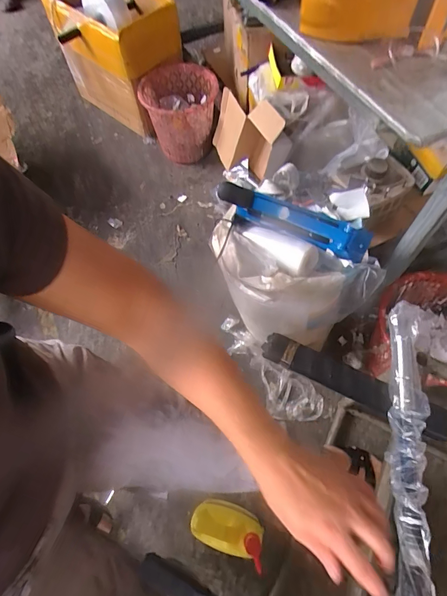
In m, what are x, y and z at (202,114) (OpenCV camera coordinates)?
(-0.075, -0.647, 1.234)

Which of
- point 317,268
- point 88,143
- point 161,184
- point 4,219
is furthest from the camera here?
point 88,143

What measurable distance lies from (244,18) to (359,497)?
4.067 ft

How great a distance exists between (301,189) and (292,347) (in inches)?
16.59

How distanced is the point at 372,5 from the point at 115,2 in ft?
3.923

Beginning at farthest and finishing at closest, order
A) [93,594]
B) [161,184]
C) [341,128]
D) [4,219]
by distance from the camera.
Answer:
[161,184], [341,128], [93,594], [4,219]

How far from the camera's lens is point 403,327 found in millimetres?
503

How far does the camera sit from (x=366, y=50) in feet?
1.201

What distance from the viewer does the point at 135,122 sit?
1415 mm

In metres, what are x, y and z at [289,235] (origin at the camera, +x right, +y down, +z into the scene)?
(0.138, -0.130, 0.735)

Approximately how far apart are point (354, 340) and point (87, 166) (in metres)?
1.264

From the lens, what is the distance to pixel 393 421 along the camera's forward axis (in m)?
0.464

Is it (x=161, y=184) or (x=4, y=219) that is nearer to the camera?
(x=4, y=219)

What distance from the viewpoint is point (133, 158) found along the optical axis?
4.705 ft

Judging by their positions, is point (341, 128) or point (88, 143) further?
point (88, 143)

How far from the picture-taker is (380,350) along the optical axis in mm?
854

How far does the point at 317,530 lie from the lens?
32.7cm

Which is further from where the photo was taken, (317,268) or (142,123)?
(142,123)

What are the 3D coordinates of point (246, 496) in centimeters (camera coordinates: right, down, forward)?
(5.8, 49.7, 87.5)

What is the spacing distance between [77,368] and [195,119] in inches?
41.56

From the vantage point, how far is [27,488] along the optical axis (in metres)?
0.344

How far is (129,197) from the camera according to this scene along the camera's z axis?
1.341 meters

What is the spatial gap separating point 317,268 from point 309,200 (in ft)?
0.495
